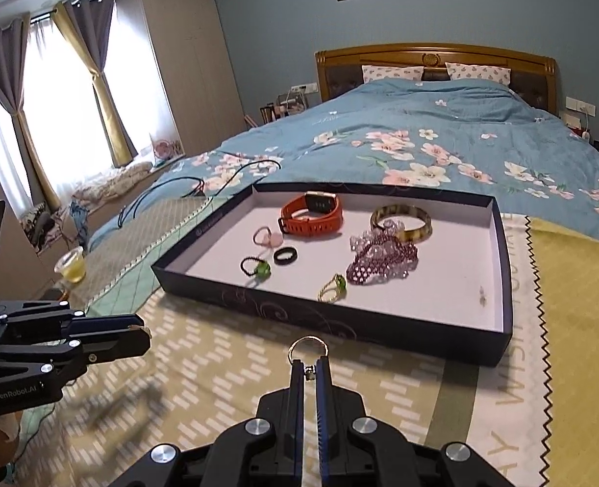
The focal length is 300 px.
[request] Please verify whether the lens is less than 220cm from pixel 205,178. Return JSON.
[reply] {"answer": true}
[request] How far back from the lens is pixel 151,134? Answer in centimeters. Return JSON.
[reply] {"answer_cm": 246.8}
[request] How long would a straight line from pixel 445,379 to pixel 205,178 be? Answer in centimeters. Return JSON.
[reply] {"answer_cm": 92.0}
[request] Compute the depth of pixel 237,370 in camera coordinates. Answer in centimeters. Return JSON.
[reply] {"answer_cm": 18.7}
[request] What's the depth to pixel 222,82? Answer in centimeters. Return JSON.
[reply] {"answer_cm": 257.1}
